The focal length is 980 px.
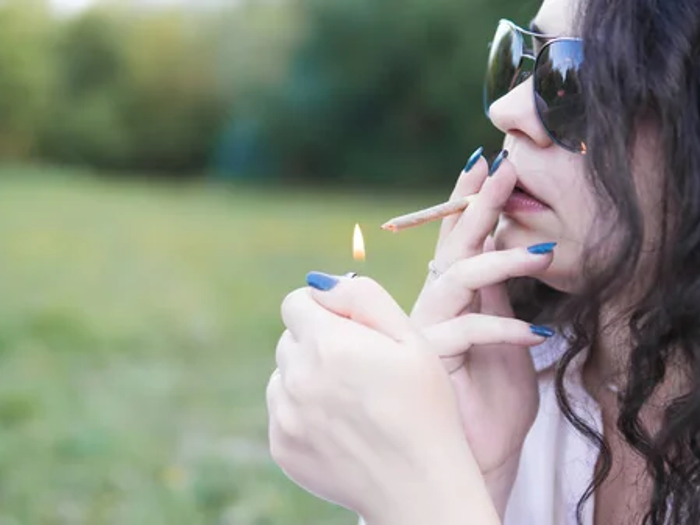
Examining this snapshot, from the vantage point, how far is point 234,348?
5085mm

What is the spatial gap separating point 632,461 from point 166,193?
12.3 meters

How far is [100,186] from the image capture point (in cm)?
1357

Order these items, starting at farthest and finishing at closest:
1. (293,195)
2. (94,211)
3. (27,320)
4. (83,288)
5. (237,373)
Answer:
(293,195) → (94,211) → (83,288) → (27,320) → (237,373)

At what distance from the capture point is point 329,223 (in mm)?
10572

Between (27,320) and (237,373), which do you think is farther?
(27,320)

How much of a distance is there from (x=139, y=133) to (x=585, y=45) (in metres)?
15.9

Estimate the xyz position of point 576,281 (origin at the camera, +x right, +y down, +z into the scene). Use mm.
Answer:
(315, 26, 1362)

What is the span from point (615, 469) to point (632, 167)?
52 cm

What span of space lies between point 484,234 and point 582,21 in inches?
12.5

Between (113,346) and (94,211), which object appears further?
(94,211)

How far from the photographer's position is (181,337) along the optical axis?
17.3 feet

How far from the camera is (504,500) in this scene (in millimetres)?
1416

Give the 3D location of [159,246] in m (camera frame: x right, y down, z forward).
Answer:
(-1.65, -0.14, 8.51)

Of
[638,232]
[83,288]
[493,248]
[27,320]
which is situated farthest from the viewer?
[83,288]

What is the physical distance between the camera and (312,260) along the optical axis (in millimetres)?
7791

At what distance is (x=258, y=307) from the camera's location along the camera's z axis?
6023 mm

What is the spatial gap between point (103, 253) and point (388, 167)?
9.02 m

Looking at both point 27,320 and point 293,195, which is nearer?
point 27,320

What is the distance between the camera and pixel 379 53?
16763 millimetres

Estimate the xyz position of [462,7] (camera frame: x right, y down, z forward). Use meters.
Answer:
(1.80, -4.11, 15.70)

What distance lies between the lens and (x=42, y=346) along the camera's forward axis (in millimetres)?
4942

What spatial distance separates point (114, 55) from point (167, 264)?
32.8 feet
